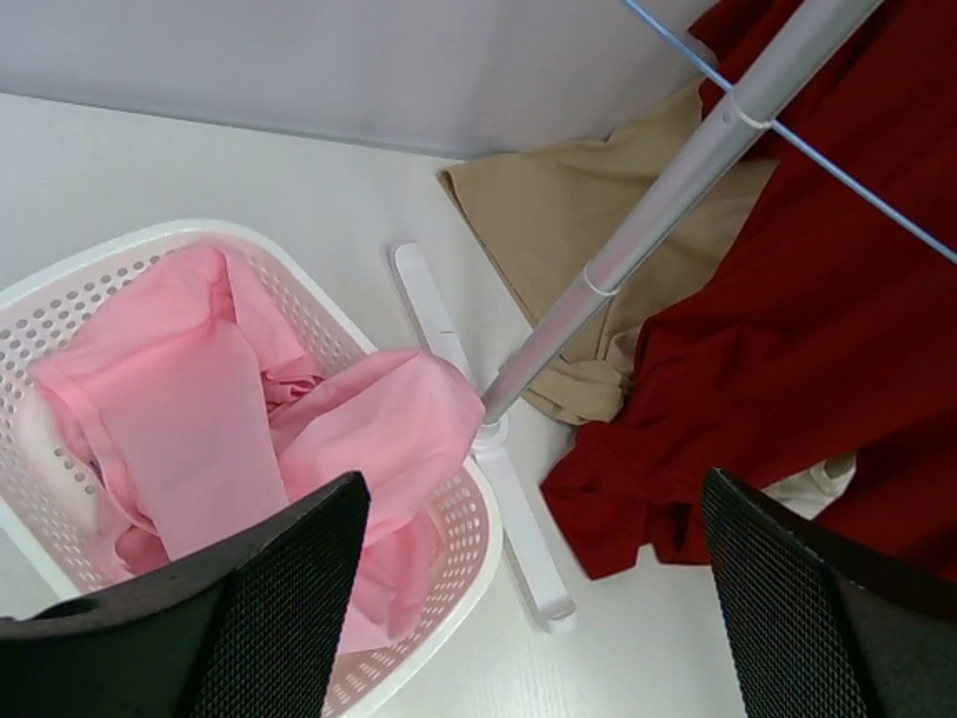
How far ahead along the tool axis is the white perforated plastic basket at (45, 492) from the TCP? 6.0 inches
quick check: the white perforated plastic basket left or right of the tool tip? Left
